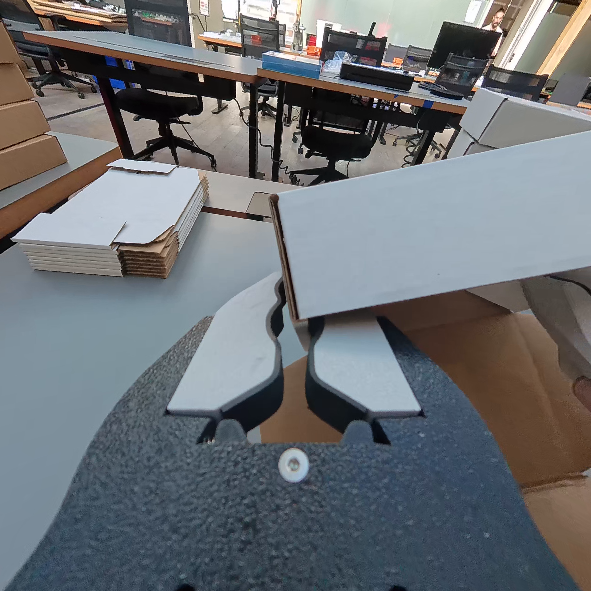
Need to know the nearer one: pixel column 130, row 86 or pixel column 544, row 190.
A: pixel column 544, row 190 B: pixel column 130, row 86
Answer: A
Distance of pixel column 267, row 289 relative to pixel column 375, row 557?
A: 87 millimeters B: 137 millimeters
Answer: A
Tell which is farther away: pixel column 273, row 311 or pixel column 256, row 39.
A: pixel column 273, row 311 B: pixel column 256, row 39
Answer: B
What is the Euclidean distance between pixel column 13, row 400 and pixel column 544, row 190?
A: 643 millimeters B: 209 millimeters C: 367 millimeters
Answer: C
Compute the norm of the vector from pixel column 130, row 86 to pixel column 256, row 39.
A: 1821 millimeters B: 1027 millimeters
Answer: A
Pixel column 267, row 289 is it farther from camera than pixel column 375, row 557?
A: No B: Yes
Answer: B
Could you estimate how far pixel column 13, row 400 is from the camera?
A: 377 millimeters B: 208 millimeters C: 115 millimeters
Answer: B
